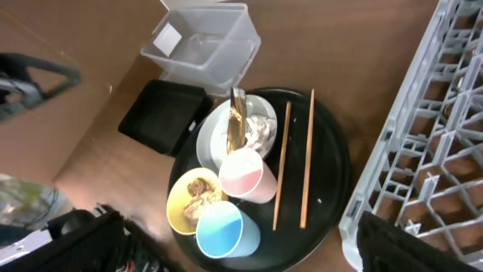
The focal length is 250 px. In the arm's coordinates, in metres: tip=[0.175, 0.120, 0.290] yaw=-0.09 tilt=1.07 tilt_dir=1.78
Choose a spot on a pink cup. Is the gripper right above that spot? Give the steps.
Pink cup: pixel (245, 174)
Going straight down, the gripper lands at: (348, 271)
Error right in the picture ≈ -0.120 m
Error up in the picture ≈ 0.138 m
Picture right, in the arm's axes = (cos(yaw), sin(yaw)) = (cos(-0.09), sin(-0.09)) = (0.996, -0.090)
Picture up, in the arm's axes = (-sin(yaw), cos(yaw)) = (0.090, 0.996)
Move = error right * picture right + error up * picture up = -0.120 * (0.996, -0.090) + 0.138 * (0.090, 0.996) = (-0.107, 0.148) m
Target = tip + move = (0.175, 0.120) + (-0.107, 0.148) = (0.068, 0.268) m
Distance to move = sqrt((-0.107)^2 + 0.148^2) = 0.183 m
Lined up (within 0.02 m)? 0.183 >= 0.02, so no
